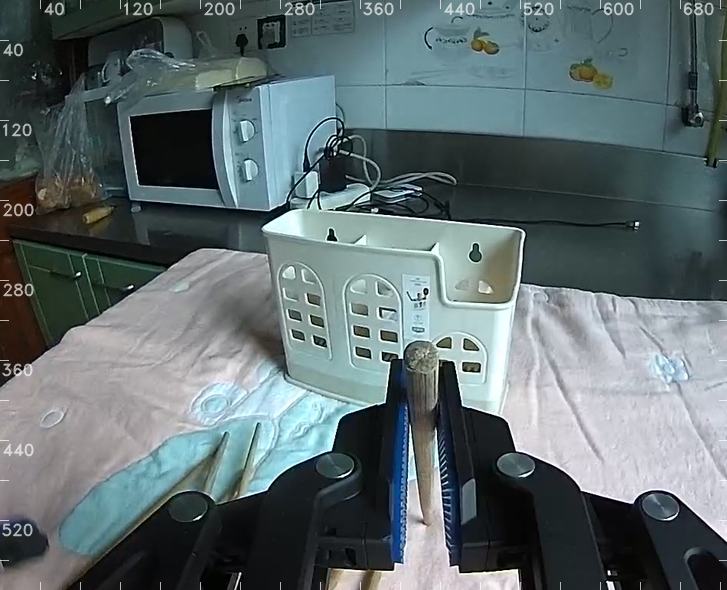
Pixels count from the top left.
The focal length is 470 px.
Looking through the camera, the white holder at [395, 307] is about thirty-three centimetres away.
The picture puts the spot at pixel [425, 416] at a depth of eleven centimetres.
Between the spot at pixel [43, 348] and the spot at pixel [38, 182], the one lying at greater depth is the spot at pixel [43, 348].
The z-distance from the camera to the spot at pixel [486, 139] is one hundred one centimetres.
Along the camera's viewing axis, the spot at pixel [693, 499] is twenty-five centimetres out.
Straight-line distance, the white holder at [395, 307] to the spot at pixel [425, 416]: twenty-three centimetres.
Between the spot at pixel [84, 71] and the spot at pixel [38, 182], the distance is thirty-nine centimetres.
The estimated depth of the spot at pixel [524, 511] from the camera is seven centimetres.
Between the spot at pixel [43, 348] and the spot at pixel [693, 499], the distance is one hundred fifty-three centimetres.
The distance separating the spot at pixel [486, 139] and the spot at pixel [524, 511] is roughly one hundred five centimetres.
